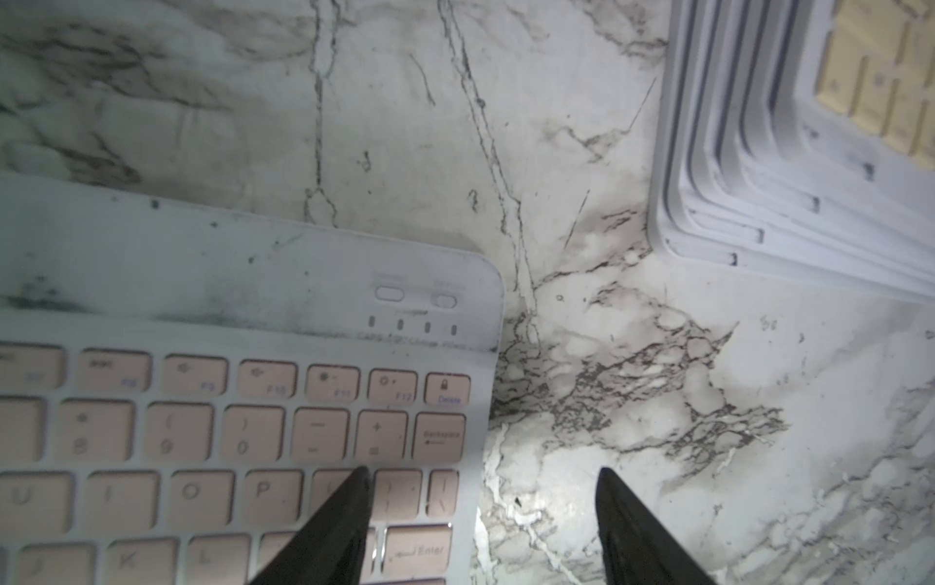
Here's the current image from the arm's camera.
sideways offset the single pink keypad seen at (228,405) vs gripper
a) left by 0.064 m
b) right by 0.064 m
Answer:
a
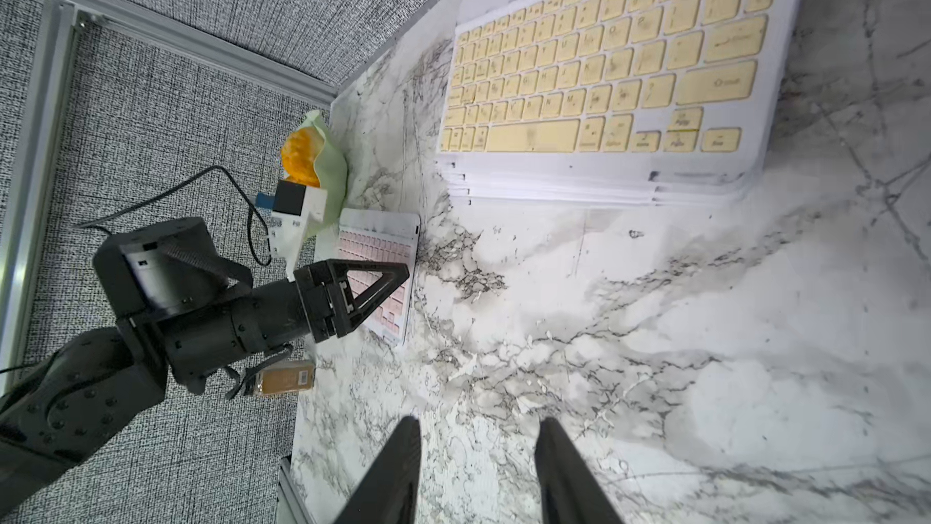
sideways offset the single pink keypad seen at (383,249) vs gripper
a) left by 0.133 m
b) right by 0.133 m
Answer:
a
